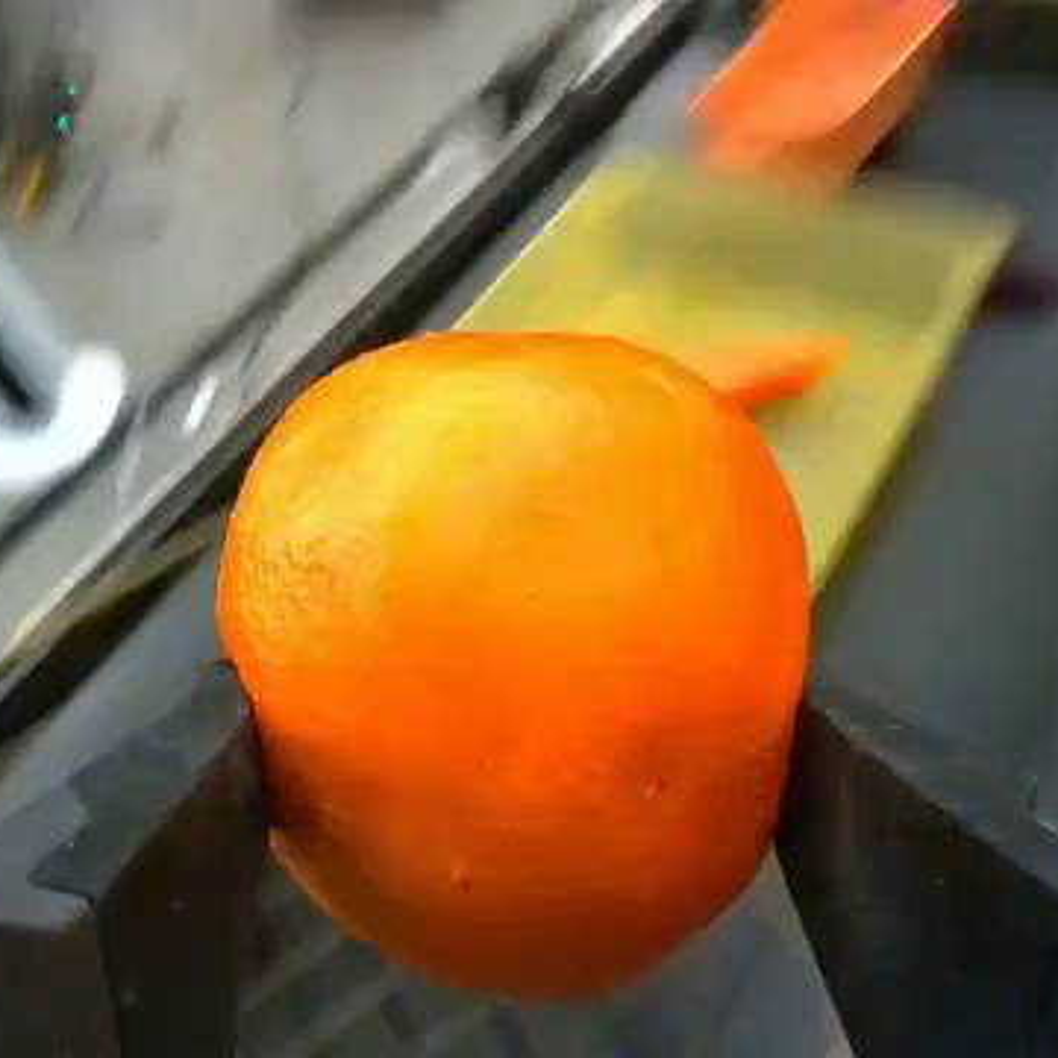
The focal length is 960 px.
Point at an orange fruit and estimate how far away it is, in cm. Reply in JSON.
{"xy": [515, 606], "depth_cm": 8.3}
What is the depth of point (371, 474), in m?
0.09
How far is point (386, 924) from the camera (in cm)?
9.2
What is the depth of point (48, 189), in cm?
259.4
